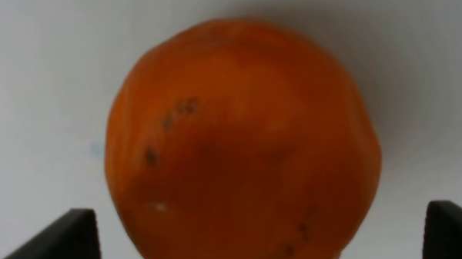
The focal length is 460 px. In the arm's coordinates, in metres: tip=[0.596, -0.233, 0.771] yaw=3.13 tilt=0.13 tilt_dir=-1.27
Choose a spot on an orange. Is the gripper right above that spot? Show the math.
Orange: pixel (243, 155)
Spot straight below the gripper: (263, 230)
Offset right in the picture ≈ -0.004 m
Offset up in the picture ≈ 0.023 m
Picture right, in the arm's axes = (cos(yaw), sin(yaw)) = (cos(3.13), sin(3.13)) = (-1.000, 0.012)
Picture up, in the arm's axes = (-sin(yaw), cos(yaw)) = (-0.012, -1.000)
Move = offset right * picture right + offset up * picture up = -0.004 * (-1.000, 0.012) + 0.023 * (-0.012, -1.000) = (0.004, -0.023) m
Target = tip + move = (0.596, -0.233) + (0.004, -0.023) = (0.600, -0.256) m
Length of the move = sqrt(0.004^2 + (-0.023)^2) = 0.023 m
Lined up (within 0.02 m)? 0.023 >= 0.02, so no
